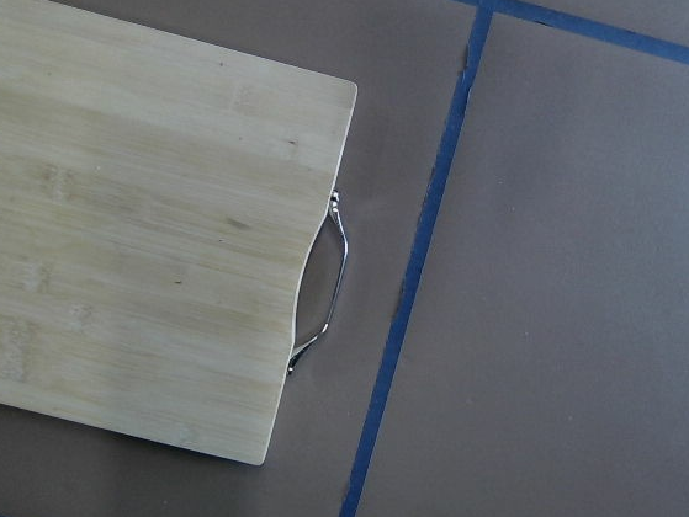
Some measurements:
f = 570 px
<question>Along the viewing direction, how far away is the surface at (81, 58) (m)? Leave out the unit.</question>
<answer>0.335</answer>
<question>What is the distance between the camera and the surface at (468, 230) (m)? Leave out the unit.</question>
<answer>0.356</answer>
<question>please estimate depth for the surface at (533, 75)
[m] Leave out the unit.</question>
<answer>0.349</answer>
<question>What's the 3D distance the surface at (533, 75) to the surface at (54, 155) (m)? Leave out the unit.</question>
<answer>0.292</answer>
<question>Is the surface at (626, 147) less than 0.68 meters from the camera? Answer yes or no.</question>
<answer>yes</answer>
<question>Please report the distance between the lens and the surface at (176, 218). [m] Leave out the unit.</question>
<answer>0.340</answer>
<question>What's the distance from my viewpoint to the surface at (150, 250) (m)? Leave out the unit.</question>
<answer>0.341</answer>
